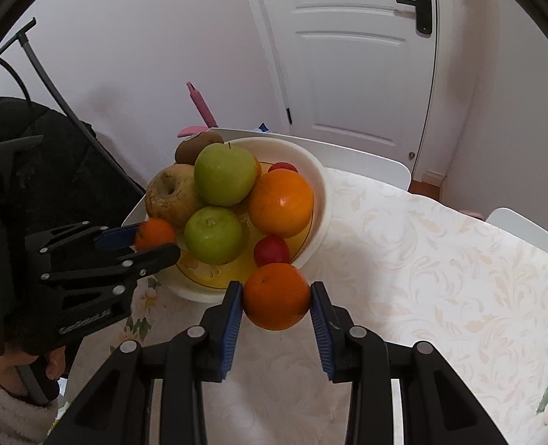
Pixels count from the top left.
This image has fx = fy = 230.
Please compute the straight-line distance between the table at pixel 423,275 and the orange mandarin at pixel 275,296. Answer in mm.
About 147 mm
Length of the straight line joining the point at 255,267 and the white door at pixel 348,59, in mm?
About 1031 mm
is the orange mandarin at pixel 275,296 further away than 160 mm from cam
Nope
Measure how far the point at 219,262 and the point at 159,179 are from each other. Answer in mm.
About 105 mm
Which of the table at pixel 423,275 and the white door at pixel 348,59 is at the greater distance from the camera?
The white door
Does the point at 432,328 appear closer to the camera than the point at 349,187 in this picture?
Yep
